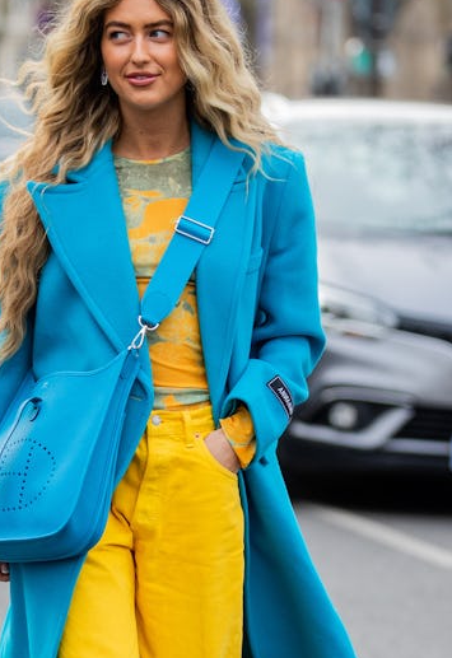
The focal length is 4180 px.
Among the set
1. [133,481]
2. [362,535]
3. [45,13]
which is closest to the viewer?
[133,481]

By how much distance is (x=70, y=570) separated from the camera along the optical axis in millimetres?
6451

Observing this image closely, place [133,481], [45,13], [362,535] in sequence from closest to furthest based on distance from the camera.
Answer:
[133,481]
[45,13]
[362,535]

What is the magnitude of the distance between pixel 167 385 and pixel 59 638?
1.49 feet

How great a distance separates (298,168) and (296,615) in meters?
0.72

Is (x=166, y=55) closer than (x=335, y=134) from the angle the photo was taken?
Yes

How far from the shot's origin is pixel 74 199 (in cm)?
658

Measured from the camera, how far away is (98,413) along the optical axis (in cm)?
641

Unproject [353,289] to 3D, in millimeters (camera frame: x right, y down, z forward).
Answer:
(524, -162, 17237)

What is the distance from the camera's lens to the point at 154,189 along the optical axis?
6.68m

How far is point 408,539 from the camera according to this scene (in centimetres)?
1654

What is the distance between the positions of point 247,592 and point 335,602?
7294 millimetres

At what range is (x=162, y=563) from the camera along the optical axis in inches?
256

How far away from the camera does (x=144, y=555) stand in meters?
6.52

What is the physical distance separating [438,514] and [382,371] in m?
1.09

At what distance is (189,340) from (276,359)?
0.16 m

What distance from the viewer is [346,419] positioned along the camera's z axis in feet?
56.1

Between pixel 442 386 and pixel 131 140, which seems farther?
pixel 442 386

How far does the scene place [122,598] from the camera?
6.49m

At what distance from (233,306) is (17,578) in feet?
1.80

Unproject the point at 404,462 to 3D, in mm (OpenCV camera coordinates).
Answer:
(728, 546, 17064)

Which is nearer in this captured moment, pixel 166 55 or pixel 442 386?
pixel 166 55

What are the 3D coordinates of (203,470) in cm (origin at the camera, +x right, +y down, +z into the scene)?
(-4, 22, 653)
